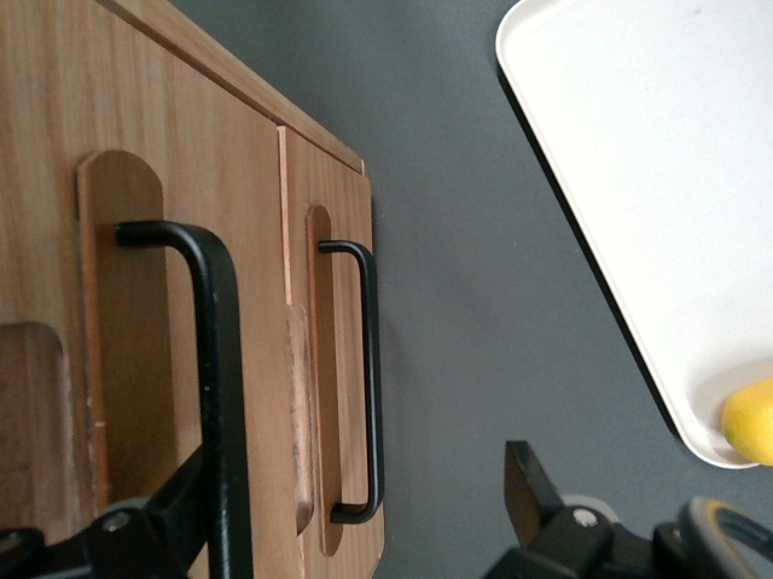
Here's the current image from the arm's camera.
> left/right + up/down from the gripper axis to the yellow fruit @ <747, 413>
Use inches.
The in-plane displacement from the gripper axis to the yellow fruit @ <747, 413> amounts to 10 inches to the right and 2 inches down.
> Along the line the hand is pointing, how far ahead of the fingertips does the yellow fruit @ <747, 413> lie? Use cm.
That'd be 15 centimeters.
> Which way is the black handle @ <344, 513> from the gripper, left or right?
Left, no doubt.
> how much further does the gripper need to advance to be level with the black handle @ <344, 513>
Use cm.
Something like 11 centimeters.
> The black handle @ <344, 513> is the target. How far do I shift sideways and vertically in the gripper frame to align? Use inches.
Go 1 inch to the left and 4 inches down.
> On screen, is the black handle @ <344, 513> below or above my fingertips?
In the image, the black handle @ <344, 513> is below the fingertips.
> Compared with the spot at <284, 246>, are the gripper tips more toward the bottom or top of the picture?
The gripper tips are nearer the bottom of the picture than the spot at <284, 246>.
